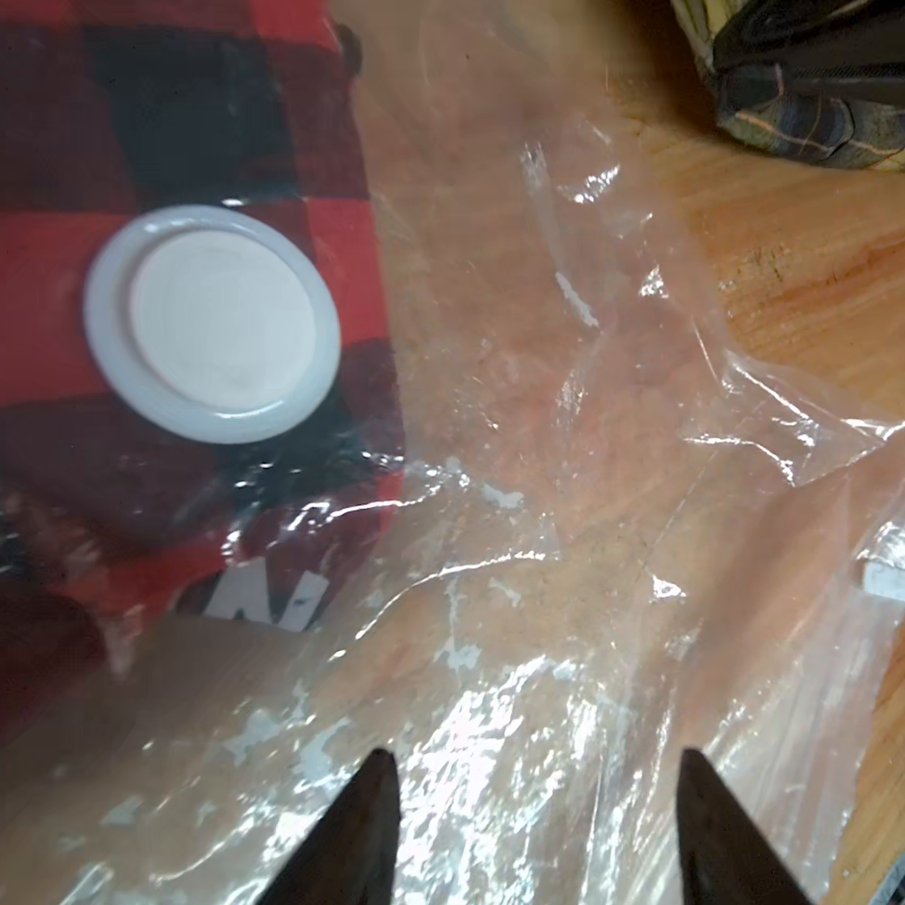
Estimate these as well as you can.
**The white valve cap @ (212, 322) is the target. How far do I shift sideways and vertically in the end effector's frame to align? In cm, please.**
left by 7.5, up by 6.0

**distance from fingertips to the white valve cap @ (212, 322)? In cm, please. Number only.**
11.6

